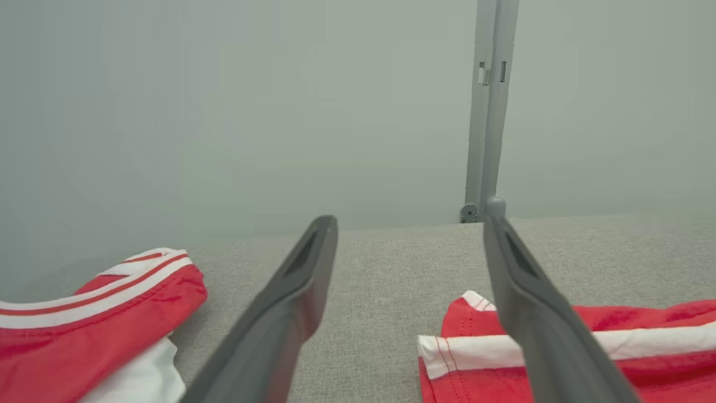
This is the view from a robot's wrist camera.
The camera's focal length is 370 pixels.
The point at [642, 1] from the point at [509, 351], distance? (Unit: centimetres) about 67.7 cm
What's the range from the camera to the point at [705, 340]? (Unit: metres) about 0.186 m
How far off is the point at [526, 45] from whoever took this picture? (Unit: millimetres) about 598 mm
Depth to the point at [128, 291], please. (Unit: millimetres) about 261 mm
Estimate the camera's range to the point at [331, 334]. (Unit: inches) about 10.3 in
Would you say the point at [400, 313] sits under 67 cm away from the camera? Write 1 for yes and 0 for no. 1
